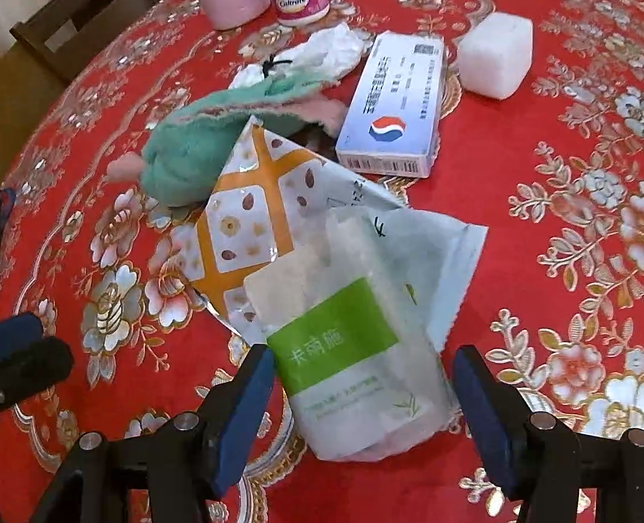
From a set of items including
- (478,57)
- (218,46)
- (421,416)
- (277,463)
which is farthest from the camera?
(218,46)

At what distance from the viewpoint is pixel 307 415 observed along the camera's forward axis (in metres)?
0.111

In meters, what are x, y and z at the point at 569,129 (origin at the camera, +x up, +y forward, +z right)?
(0.080, 0.158, 0.144)

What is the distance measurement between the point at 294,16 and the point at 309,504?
340 millimetres

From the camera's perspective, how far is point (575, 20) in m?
0.202

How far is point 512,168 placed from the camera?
0.156m

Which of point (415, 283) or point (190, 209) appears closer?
point (415, 283)

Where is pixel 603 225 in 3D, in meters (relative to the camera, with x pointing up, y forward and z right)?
(0.019, 0.132, 0.139)

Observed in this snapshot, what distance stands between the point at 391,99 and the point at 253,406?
0.157 meters

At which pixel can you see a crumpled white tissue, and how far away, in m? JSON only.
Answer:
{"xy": [327, 52], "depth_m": 0.196}

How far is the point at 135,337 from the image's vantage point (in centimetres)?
17.1

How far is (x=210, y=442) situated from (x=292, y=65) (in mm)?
207

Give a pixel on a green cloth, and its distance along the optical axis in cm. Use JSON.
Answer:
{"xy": [197, 145], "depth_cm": 15.3}

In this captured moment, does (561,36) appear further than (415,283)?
Yes

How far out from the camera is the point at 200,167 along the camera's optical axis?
0.157 meters

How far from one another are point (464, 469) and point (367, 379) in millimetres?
61

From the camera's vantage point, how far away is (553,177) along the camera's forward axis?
0.149m

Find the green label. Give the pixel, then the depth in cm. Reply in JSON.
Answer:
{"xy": [350, 360], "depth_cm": 10.6}

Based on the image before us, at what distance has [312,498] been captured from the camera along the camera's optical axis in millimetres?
119

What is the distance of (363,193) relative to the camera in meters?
0.116
